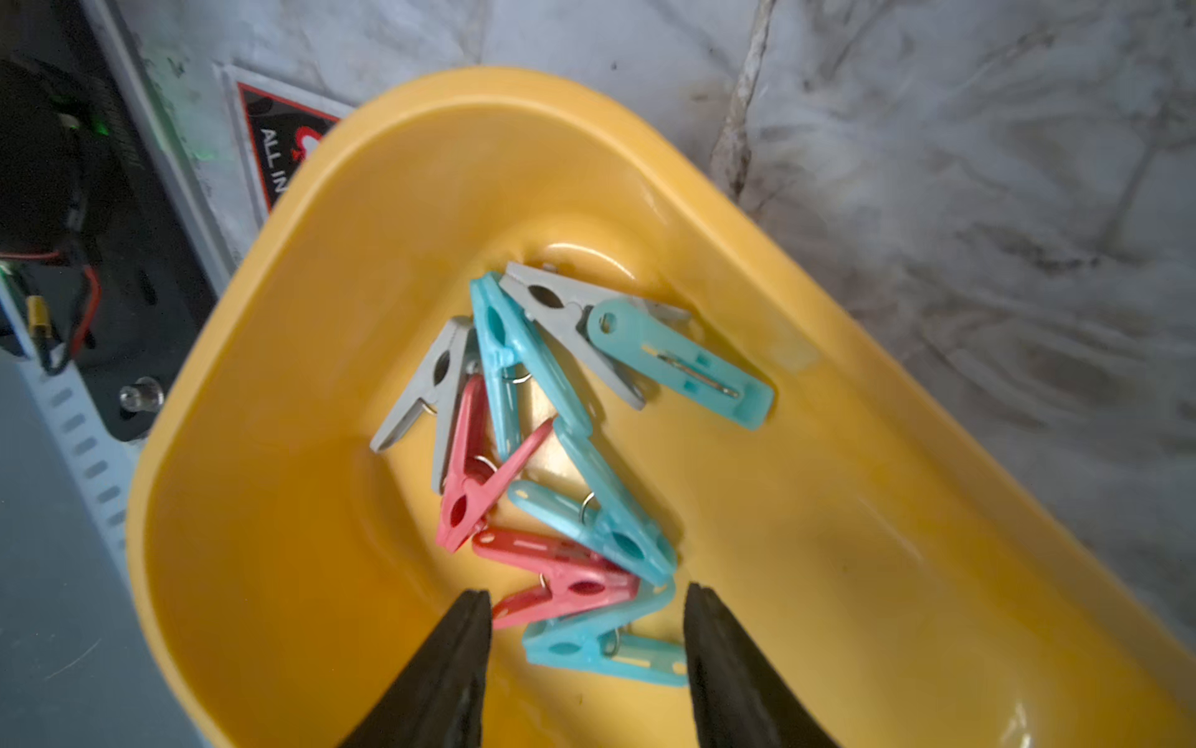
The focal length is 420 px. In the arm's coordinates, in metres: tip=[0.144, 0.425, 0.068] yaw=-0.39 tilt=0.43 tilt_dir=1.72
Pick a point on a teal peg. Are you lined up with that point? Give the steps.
Teal peg: pixel (602, 648)
Spot straight below the gripper: (617, 538)
Error right in the picture ~ -0.005 m
Error up in the picture ~ -0.038 m
Picture right, in the arm's axes = (cos(yaw), sin(yaw)) = (cos(-0.39), sin(-0.39)) = (0.925, -0.380)
Picture up, in the arm's axes = (-sin(yaw), cos(yaw)) = (0.380, 0.925)
Move = error right * picture right + error up * picture up = -0.005 * (0.925, -0.380) + (-0.038) * (0.380, 0.925) = (-0.019, -0.033) m
New position = tip + move = (0.144, 0.425) + (-0.019, -0.033) = (0.125, 0.392) m
Distance to move = sqrt((-0.019)**2 + (-0.033)**2) = 0.038 m
Lined up (within 0.02 m)? 0.038 >= 0.02, so no
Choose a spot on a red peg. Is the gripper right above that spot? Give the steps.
Red peg: pixel (556, 577)
Spot straight below the gripper: (617, 538)
Error right in the picture ~ -0.020 m
Error up in the picture ~ -0.015 m
Picture right, in the arm's axes = (cos(yaw), sin(yaw)) = (cos(-0.39), sin(-0.39)) = (0.925, -0.380)
Picture up, in the arm's axes = (-sin(yaw), cos(yaw)) = (0.380, 0.925)
Move = error right * picture right + error up * picture up = -0.020 * (0.925, -0.380) + (-0.015) * (0.380, 0.925) = (-0.024, -0.006) m
New position = tip + move = (0.144, 0.425) + (-0.024, -0.006) = (0.120, 0.419) m
Distance to move = sqrt((-0.024)**2 + (-0.006)**2) = 0.025 m
Lined up (within 0.02 m)? 0.025 >= 0.02, so no
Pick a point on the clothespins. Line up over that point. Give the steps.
Clothespins: pixel (607, 488)
Spot straight below the gripper: (617, 538)
Error right in the picture ~ -0.003 m
Error up in the picture ~ 0.014 m
Picture right, in the arm's axes = (cos(yaw), sin(yaw)) = (cos(-0.39), sin(-0.39)) = (0.925, -0.380)
Picture up, in the arm's axes = (-sin(yaw), cos(yaw)) = (0.380, 0.925)
Move = error right * picture right + error up * picture up = -0.003 * (0.925, -0.380) + 0.014 * (0.380, 0.925) = (0.003, 0.014) m
New position = tip + move = (0.144, 0.425) + (0.003, 0.014) = (0.147, 0.439) m
Distance to move = sqrt(0.003**2 + 0.014**2) = 0.014 m
Lined up before moving (within 0.02 m)? 0.014 < 0.02, so yes
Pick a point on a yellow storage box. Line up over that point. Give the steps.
Yellow storage box: pixel (291, 389)
Spot straight below the gripper: (617, 538)
Error right in the picture ~ -0.082 m
Error up in the picture ~ 0.044 m
Picture right, in the arm's axes = (cos(yaw), sin(yaw)) = (cos(-0.39), sin(-0.39)) = (0.925, -0.380)
Picture up, in the arm's axes = (-sin(yaw), cos(yaw)) = (0.380, 0.925)
Move = error right * picture right + error up * picture up = -0.082 * (0.925, -0.380) + 0.044 * (0.380, 0.925) = (-0.059, 0.072) m
New position = tip + move = (0.144, 0.425) + (-0.059, 0.072) = (0.085, 0.497) m
Distance to move = sqrt((-0.059)**2 + 0.072**2) = 0.093 m
Lined up before moving (within 0.02 m)? 0.093 >= 0.02, so no
